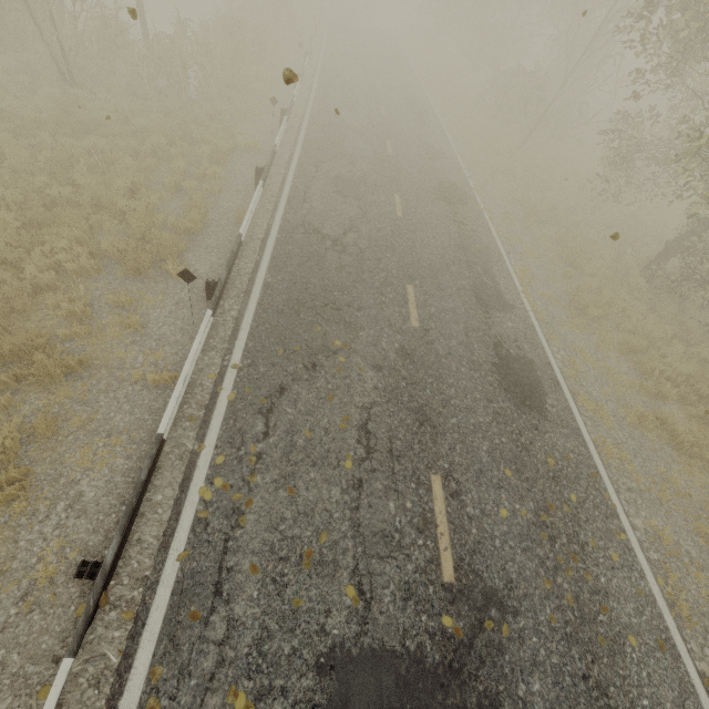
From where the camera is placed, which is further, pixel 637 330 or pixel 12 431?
pixel 637 330

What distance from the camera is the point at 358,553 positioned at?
191 inches

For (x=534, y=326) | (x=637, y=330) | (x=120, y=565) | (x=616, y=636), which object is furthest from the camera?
(x=637, y=330)

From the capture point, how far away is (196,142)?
464 inches

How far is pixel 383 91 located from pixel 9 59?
17006 mm

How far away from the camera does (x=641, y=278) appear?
13.0 m

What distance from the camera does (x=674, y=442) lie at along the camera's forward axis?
790 cm

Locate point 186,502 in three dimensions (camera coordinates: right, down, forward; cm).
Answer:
(-230, 203, 487)

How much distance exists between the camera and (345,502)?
17.3ft

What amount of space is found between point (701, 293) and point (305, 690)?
1495 cm

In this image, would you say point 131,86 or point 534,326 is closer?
point 534,326

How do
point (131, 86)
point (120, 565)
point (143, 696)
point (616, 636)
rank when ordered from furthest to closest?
point (131, 86), point (616, 636), point (120, 565), point (143, 696)

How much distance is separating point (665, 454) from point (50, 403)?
1187 centimetres

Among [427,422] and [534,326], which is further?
[534,326]

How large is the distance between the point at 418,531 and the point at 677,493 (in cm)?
591

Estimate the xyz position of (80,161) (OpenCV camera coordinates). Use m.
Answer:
(-7.44, -5.24, 9.62)

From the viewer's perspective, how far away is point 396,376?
23.1ft

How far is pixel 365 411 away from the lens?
20.8 feet

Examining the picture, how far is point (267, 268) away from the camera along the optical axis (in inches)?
330

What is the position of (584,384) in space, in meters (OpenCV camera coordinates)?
(5.64, 0.75, 8.70)

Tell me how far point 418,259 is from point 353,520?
724 cm

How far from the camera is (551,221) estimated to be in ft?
49.4

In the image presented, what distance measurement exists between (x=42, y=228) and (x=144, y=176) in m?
3.48
